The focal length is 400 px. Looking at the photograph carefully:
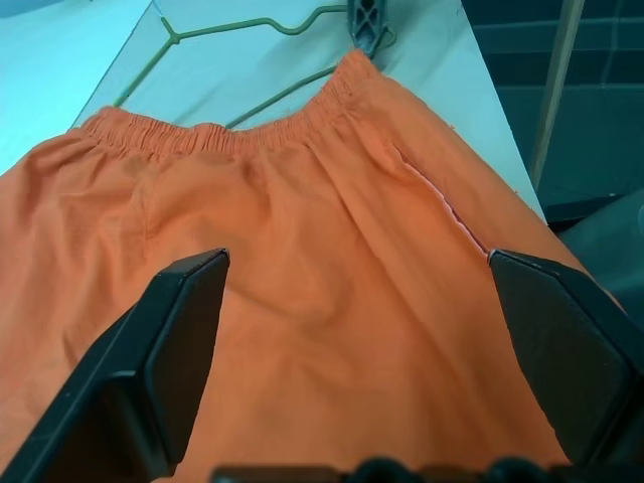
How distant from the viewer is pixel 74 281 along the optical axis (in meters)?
0.229

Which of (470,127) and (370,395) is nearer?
(370,395)

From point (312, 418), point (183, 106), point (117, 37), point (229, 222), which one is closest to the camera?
point (312, 418)

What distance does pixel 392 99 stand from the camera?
23.0 cm

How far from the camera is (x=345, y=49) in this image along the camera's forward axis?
13.31 inches

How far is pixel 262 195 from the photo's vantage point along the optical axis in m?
0.221

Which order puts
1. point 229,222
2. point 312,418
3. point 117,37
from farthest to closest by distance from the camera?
point 117,37
point 229,222
point 312,418

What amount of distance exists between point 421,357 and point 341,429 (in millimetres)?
41

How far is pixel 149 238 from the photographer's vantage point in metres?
0.230

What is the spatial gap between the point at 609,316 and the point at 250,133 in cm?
23.7

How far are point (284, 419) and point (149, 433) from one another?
0.098 m

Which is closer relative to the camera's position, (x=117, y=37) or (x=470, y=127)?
(x=470, y=127)

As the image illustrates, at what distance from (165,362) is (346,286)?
0.396 feet

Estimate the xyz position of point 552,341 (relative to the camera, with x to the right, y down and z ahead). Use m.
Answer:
(0.046, 0.020, 0.078)

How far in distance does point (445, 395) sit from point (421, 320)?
3.0 centimetres

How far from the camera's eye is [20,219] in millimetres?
265

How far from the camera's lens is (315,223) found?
0.199 metres

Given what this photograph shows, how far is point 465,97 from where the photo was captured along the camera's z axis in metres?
0.262

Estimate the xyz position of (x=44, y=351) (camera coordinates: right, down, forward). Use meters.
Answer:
(-0.143, 0.058, 0.204)

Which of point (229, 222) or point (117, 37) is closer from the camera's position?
point (229, 222)

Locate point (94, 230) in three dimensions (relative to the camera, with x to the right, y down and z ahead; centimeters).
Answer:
(-14.1, -0.6, 24.7)

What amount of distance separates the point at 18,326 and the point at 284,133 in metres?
0.190

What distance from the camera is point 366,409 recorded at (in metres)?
0.150
